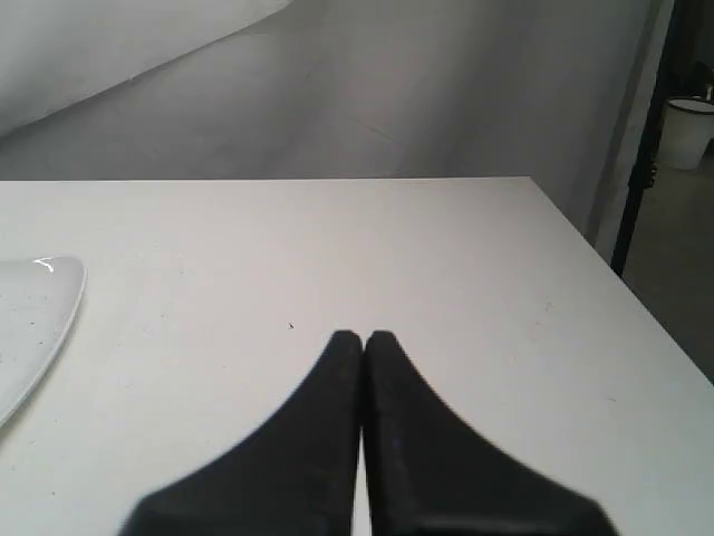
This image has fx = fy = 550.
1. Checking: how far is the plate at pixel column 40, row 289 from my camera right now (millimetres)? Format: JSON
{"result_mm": 455}
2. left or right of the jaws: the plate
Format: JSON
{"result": "left"}
